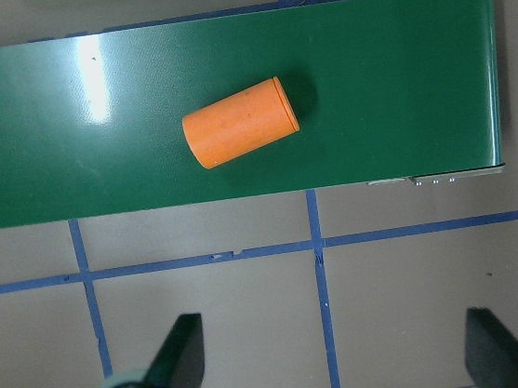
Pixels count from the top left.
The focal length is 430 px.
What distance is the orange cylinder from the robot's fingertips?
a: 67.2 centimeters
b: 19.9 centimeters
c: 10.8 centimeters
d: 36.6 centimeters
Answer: b
